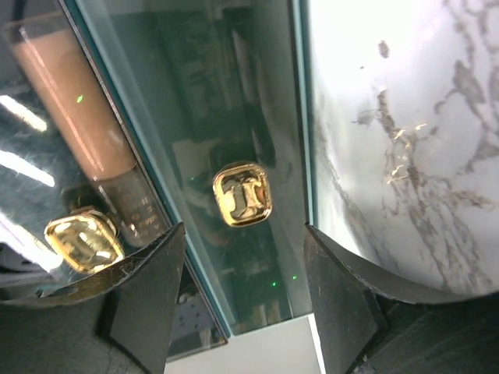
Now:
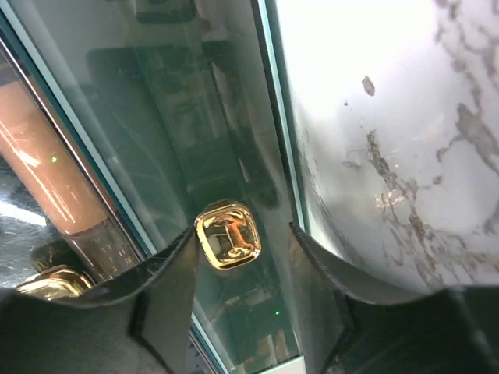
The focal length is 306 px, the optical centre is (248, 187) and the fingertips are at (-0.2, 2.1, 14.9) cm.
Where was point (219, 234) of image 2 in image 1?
[235, 193]
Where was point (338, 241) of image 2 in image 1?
[342, 201]
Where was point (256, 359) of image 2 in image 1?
[250, 323]
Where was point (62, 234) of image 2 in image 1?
[89, 180]
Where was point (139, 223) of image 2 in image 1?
[162, 176]
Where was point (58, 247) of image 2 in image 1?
[87, 190]
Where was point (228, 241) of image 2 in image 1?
[243, 199]
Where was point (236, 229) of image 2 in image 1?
[251, 189]
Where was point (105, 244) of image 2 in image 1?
[130, 192]
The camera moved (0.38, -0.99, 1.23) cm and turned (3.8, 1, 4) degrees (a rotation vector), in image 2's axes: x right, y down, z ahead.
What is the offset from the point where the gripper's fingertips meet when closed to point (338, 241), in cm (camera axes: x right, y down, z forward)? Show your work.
Same point in image 1: (342, 201)
Lens distortion: small
Corrected for the turn = (342, 201) rotated by (-3.8, -1, -4) degrees = (338, 215)
Disparity in y = 215 − 241 = -26 px
Pixels from centre = 215 − 187 = 28 px
Depth = (focal length × move down − pixels from centre × move ahead) / disparity = (306 × (-0.99) − 28 × 1.23) / (-26) = (-302.94 − 34.44) / (-26) = -337.38 / (-26) = 13.0 cm
Right of the camera = (x − centre x) × depth / focal length = (338 − 248) × 13.0 / 306 = 3.8 cm
Down from the camera = (y − centre y) × depth / focal length = (241 − 187) × 13.0 / 306 = 2.3 cm
Offset = (right, down, depth) − fingertips = (3.8, 2.3, 13.0) − (-0.2, 2.1, 14.9) = (4.0, 0.2, -1.9) cm
Would closing now pinch that exact spot? maybe
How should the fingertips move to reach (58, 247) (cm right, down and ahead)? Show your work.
Same point in image 1: (87, 190)
Lens distortion: small
Corrected for the turn = (87, 190) rotated by (-3.8, -1, -4) degrees = (81, 222)
Disparity in y = 222 − 247 = -25 px
Pixels from centre = 222 − 187 = 35 px
Depth = (focal length × move down − pixels from centre × move ahead) / disparity = (306 × (-0.99) − 35 × 1.23) / (-25) = (-302.94 − 43.05) / (-25) = -345.99 / (-25) = 13.8 cm
Right of the camera = (x − centre x) × depth / focal length = (58 − 248) × 13.8 / 306 = -8.6 cm
Down from the camera = (y − centre y) × depth / focal length = (247 − 187) × 13.8 / 306 = 2.7 cm
Offset = (right, down, depth) − fingertips = (-8.6, 2.7, 13.8) − (-0.2, 2.1, 14.9) = (-8.4, 0.6, -1.1) cm
Would closing now pinch that exact spot? no
